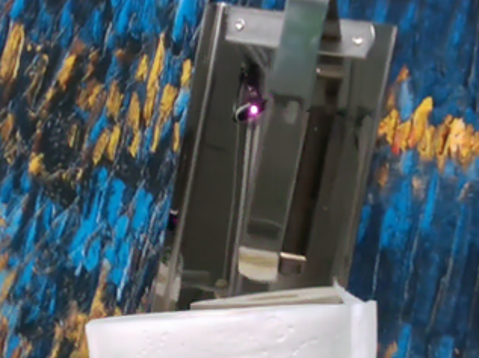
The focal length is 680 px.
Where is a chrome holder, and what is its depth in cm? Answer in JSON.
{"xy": [292, 64], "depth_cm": 29.9}
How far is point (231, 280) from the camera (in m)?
0.37
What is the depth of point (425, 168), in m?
0.36
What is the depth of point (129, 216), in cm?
38.0
